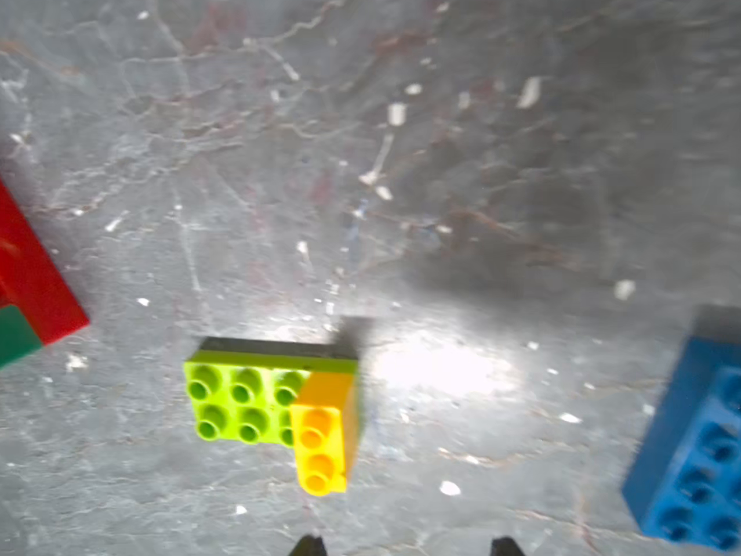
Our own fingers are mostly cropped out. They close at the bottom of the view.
Question: For the next grasp on the lime-green brick seen at column 238, row 390, shift left or shift right?
1) left
2) right
Answer: 1)

Question: For the next grasp on the blue brick seen at column 730, row 447, shift left or shift right?
1) left
2) right
Answer: 2)

Question: For the next grasp on the yellow brick seen at column 323, row 439, shift left or shift right?
1) right
2) left
Answer: 2)

Question: From the tips of the fingers, how far forward along the approach axis is the blue brick seen at column 730, row 447?
Answer: 3 centimetres

Question: How far must the end effector move forward until its tips are level with the lime-green brick seen at column 238, row 390?
1) 27 centimetres
2) 3 centimetres
3) 6 centimetres
4) 12 centimetres
Answer: 3)

Question: By how much should the gripper move forward to bring its tips level with the yellow brick seen at column 323, row 439?
1) 7 centimetres
2) 10 centimetres
3) 3 centimetres
4) 5 centimetres
Answer: 3)

